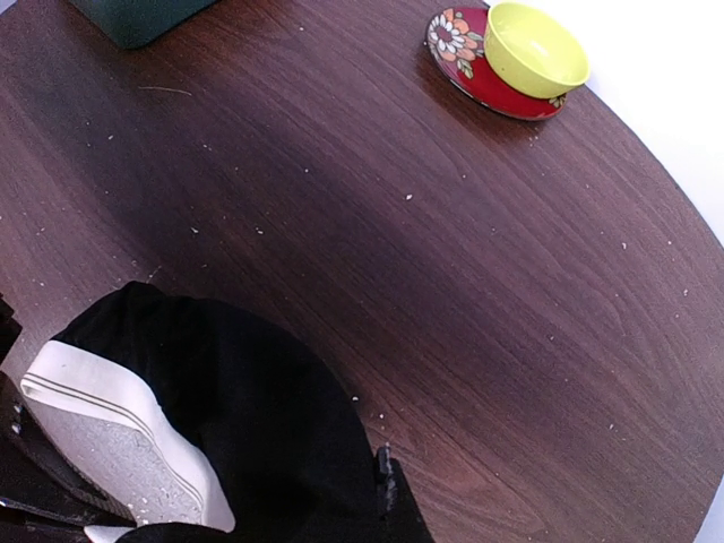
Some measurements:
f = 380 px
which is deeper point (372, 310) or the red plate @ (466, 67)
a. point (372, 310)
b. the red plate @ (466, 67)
b.
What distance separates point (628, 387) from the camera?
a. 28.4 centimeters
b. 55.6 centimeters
a.
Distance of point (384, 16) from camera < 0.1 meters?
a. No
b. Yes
a.
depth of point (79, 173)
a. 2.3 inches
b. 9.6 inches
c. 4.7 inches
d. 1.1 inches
b.
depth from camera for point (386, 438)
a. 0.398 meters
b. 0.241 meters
b.
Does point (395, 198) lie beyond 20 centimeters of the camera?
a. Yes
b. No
a.
